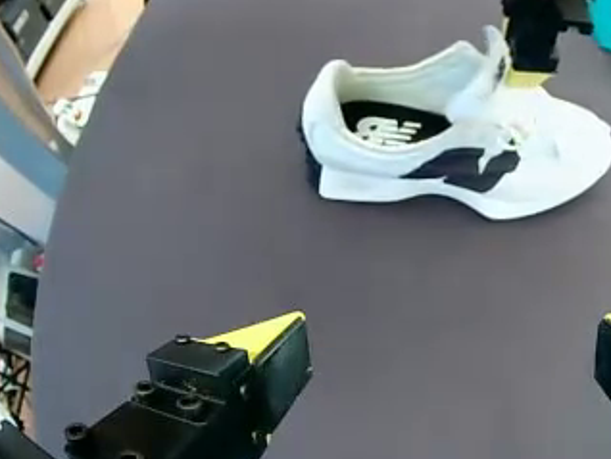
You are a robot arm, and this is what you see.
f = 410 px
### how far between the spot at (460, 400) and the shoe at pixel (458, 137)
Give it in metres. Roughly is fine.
0.21

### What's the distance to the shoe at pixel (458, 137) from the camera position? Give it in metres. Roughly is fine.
0.26

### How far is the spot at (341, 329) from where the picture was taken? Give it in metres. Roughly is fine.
0.33

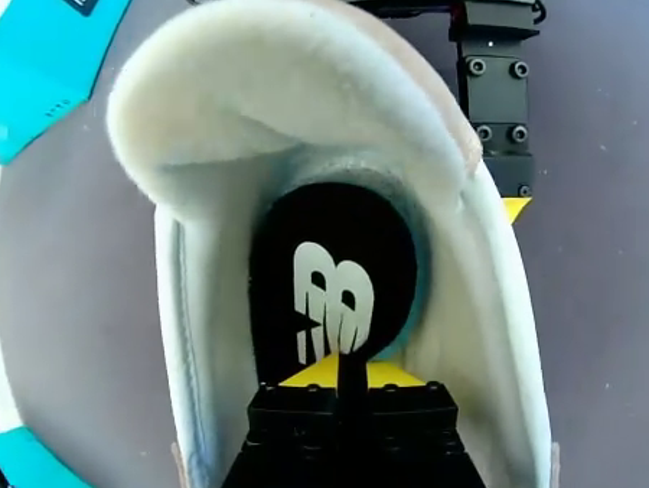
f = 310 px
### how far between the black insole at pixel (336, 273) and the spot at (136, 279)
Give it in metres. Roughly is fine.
0.14

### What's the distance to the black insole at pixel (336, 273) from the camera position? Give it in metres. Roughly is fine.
0.10

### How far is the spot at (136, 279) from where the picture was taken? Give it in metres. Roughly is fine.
0.17

